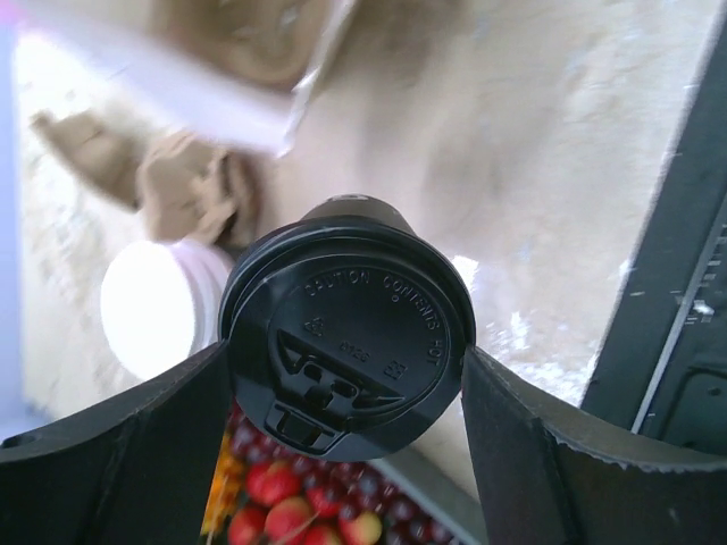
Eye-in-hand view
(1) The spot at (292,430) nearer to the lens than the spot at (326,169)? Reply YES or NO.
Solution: YES.
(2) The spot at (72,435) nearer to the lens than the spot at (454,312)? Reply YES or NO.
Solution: YES.
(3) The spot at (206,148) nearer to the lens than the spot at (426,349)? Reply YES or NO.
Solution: NO.
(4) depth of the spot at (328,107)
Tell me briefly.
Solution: 14.5 in or so.
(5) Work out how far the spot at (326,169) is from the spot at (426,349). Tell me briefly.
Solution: Around 10.6 in, point to point.
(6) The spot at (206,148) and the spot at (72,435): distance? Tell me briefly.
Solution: Looks like 13.7 in.
